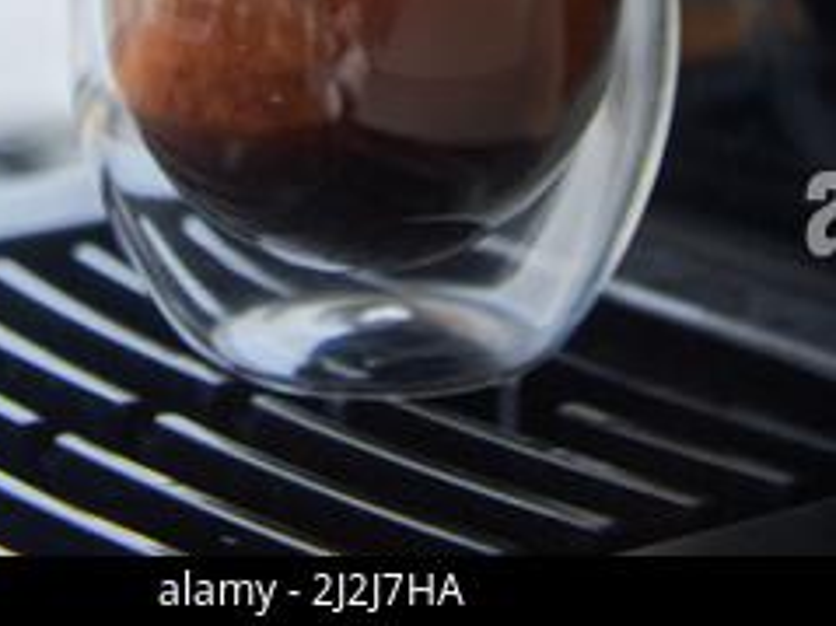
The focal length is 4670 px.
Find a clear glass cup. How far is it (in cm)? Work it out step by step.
Position in the image: (376, 82)
Endpoints: (75, 68), (669, 96)
Apparent size = sqrt((669 - 75)^2 + (96 - 68)^2) = 595 px
Actual size ≈ 6.7 cm
Distance from the camera = focal length * actual size / apparent size = 4670 * 6.7 / 595 = 52.6 cm
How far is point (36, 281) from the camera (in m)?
0.57
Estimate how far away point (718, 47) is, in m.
0.59
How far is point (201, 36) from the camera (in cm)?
52.6
